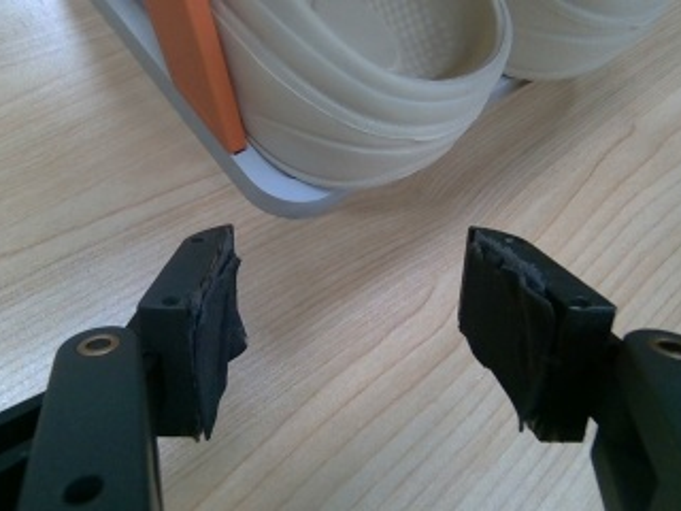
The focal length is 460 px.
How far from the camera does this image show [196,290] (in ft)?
0.24

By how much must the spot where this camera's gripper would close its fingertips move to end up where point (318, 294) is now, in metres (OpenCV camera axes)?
(-0.009, 0.012, 0.049)

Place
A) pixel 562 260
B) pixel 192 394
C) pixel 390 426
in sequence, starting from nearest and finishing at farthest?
pixel 192 394 < pixel 390 426 < pixel 562 260

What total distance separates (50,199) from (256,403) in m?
0.10

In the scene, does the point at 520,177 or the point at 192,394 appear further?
the point at 520,177

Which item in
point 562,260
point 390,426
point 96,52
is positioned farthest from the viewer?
point 562,260

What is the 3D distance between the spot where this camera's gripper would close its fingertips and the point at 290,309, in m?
0.05

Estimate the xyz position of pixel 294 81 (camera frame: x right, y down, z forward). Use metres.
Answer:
(-0.013, -0.050, 0.132)

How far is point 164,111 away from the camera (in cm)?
17.3

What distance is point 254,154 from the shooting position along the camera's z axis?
16.2cm

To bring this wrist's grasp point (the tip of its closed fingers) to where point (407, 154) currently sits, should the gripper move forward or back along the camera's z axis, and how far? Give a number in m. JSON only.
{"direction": "forward", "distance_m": 0.034}

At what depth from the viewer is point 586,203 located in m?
0.22

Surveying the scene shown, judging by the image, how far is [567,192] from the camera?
0.22 m

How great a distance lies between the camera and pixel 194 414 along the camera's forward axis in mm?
74

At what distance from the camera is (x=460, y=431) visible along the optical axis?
0.515 feet

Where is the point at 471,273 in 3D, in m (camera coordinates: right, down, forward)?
(0.027, 0.004, 0.099)

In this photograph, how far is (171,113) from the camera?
17.3 cm

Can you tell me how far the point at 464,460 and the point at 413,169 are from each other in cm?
9.8

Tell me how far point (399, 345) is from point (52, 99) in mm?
154

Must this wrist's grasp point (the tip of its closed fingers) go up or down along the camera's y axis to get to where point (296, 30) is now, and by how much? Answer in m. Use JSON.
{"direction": "up", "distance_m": 0.063}

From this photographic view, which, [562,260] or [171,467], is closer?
[171,467]

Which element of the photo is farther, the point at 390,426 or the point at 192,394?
the point at 390,426

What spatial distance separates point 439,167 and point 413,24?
5.9cm

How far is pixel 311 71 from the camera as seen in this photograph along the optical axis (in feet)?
0.42

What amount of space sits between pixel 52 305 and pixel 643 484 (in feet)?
0.48

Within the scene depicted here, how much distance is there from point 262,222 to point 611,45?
0.537ft

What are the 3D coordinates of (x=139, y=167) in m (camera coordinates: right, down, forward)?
(-0.072, -0.032, 0.160)
